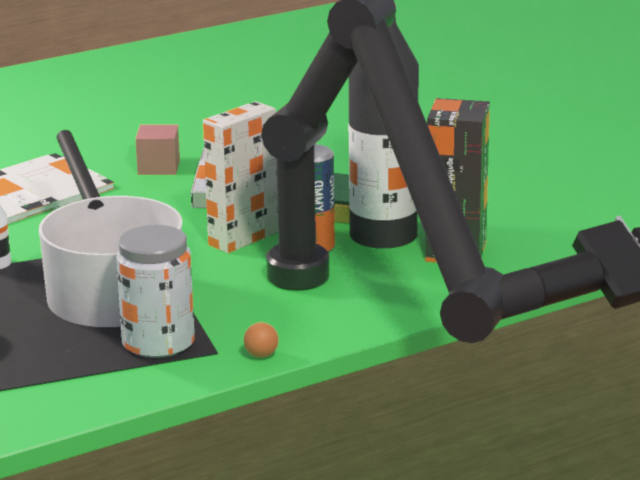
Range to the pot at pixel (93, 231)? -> about 232cm
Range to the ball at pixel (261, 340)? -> about 211cm
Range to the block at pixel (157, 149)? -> about 260cm
